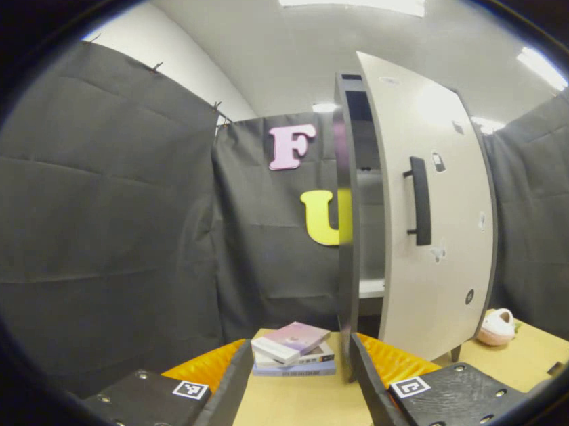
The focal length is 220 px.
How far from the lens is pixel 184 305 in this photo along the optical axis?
2.866 ft

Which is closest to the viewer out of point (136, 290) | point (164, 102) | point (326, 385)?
point (326, 385)

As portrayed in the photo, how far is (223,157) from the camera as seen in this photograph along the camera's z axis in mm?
1314

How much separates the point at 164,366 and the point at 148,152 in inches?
43.52

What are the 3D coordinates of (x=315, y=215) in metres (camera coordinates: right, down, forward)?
(0.167, 0.014, 1.141)

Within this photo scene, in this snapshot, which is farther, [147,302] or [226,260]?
[226,260]

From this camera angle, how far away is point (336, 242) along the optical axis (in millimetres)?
1068

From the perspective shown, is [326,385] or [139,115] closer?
[326,385]

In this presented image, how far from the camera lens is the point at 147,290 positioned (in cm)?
70.7

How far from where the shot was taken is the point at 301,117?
1.354 metres

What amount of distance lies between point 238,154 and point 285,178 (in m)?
0.389

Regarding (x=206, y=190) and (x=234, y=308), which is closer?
(x=234, y=308)

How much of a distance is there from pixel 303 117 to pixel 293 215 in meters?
0.789

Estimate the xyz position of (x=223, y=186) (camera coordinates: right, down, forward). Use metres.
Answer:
(-0.365, -0.179, 1.247)

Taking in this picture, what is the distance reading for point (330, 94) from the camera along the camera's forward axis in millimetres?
2780

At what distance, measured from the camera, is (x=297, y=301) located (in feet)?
3.343

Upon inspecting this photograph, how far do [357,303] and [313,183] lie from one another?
888 mm

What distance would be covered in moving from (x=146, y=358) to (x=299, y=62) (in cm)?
327.8

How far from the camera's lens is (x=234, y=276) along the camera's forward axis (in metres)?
1.137

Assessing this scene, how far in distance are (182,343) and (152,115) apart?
125.0cm

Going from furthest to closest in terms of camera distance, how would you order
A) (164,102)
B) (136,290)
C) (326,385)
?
(164,102)
(136,290)
(326,385)

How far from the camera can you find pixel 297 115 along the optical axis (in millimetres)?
1365

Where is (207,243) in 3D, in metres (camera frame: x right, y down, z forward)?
(-0.429, 0.185, 1.139)
